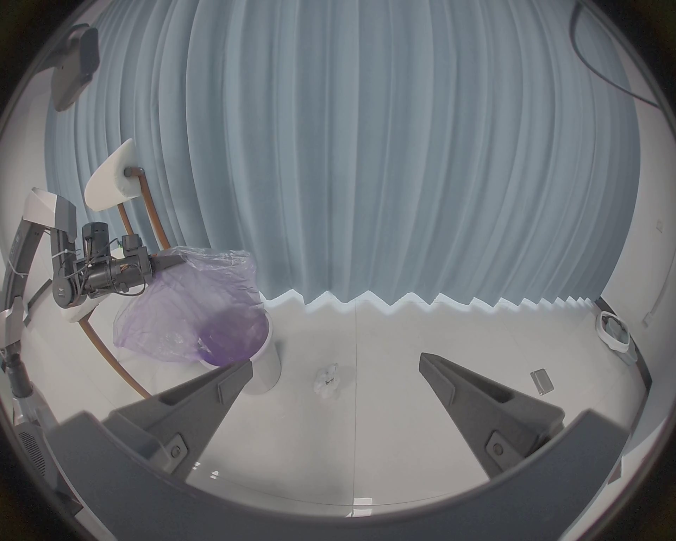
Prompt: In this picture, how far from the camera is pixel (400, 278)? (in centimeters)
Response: about 71.9 centimeters

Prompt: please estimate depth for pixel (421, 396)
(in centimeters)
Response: about 48.2 centimeters

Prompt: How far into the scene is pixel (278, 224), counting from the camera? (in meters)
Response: about 0.711 meters

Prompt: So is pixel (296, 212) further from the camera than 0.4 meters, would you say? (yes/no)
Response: yes

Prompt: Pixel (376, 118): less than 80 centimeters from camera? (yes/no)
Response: yes

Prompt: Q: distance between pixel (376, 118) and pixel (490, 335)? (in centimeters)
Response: about 93.7 centimeters

